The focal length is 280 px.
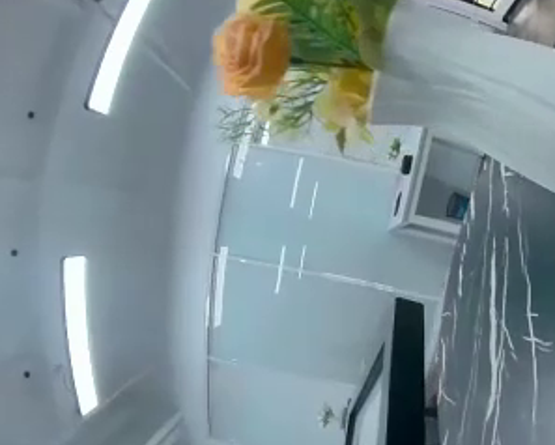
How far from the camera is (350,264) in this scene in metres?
2.66

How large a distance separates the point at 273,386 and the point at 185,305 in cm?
129.2

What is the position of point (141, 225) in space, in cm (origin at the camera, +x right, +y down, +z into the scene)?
(-150.3, -2.2, 330.8)

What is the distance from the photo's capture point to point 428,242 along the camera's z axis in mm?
2446

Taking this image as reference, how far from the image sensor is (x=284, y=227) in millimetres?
2856

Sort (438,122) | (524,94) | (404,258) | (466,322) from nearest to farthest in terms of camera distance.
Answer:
(524,94) < (438,122) < (466,322) < (404,258)

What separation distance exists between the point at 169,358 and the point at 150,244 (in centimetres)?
128.4

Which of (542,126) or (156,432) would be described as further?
(156,432)

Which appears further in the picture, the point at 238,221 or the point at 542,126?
the point at 238,221

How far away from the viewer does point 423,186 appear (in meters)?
2.47

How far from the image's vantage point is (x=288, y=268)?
282.7cm

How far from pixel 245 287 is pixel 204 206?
0.92 metres

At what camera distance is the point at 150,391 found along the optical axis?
3237 mm

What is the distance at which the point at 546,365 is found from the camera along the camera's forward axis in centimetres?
17.0

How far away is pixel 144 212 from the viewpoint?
330.1 cm

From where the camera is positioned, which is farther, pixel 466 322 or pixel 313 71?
pixel 466 322

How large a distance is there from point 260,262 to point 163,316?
4.370 ft

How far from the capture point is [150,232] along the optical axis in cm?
327.9

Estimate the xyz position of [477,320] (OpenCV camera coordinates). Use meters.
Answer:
(0.328, 0.153, 0.368)

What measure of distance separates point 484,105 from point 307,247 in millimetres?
2687

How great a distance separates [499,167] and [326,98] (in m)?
0.47

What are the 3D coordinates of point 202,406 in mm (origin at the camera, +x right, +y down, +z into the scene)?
(-1048, 2072, 3059)

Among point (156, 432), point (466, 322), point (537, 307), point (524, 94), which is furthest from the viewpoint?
point (156, 432)
